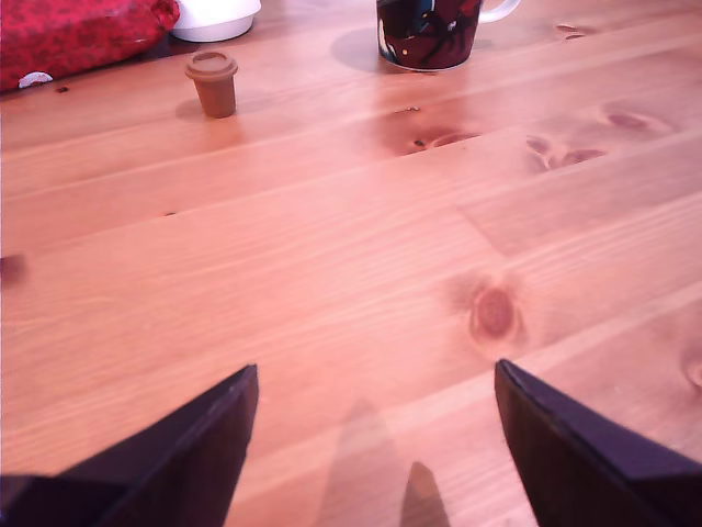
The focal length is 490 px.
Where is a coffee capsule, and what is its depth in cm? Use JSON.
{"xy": [214, 83], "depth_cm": 28.7}
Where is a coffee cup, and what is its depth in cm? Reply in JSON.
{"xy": [427, 33], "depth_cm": 33.3}
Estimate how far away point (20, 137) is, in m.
0.29
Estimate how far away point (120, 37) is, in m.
0.34
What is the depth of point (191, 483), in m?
0.09
